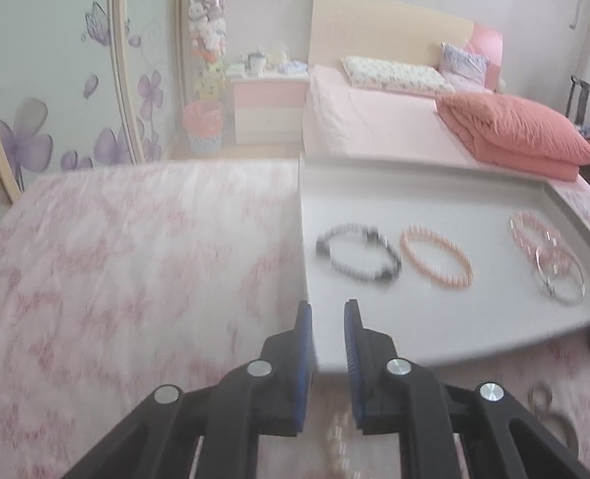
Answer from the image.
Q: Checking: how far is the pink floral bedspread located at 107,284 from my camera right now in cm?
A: 20.6cm
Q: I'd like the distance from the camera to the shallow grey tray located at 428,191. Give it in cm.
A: 30.0cm
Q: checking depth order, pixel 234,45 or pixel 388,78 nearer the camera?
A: pixel 388,78
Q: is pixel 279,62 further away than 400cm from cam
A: no
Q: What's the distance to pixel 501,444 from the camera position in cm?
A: 4.2cm
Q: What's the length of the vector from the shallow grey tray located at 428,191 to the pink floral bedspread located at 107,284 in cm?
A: 31.9cm
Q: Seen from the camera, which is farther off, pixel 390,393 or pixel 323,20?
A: pixel 323,20
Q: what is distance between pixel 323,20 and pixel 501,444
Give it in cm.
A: 212.3cm
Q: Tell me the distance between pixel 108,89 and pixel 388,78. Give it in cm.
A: 143.4cm
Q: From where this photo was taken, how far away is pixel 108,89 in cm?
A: 99.5cm
